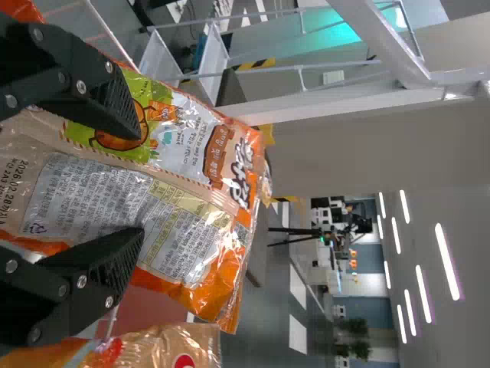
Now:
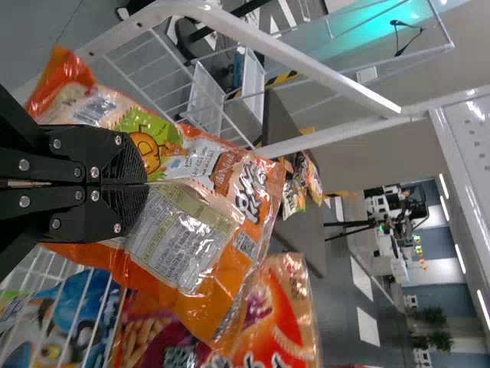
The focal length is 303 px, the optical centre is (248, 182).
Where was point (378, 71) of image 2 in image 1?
[345, 75]
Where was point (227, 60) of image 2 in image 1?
[191, 39]
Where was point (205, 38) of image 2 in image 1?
[168, 7]
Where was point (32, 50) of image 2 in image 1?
out of view
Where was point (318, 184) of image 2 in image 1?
[268, 184]
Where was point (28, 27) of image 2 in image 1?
out of view
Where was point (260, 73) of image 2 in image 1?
[223, 56]
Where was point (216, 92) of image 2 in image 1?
[172, 69]
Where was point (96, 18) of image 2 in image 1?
out of view
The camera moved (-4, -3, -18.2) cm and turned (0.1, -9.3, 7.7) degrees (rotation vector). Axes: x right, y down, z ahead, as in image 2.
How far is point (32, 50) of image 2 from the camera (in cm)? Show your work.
Same point in image 1: out of view, so can't triangulate
Depth ≈ 128.3 cm
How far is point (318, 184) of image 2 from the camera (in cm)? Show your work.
Same point in image 1: (268, 184)
Lens distortion: small
Corrected for the turn = (268, 184) rotated by (-0.1, 9.3, -7.7) degrees = (318, 178)
Parallax in y = 178 - 184 = -6 px, too small to triangulate
Depth ≈ 168.4 cm
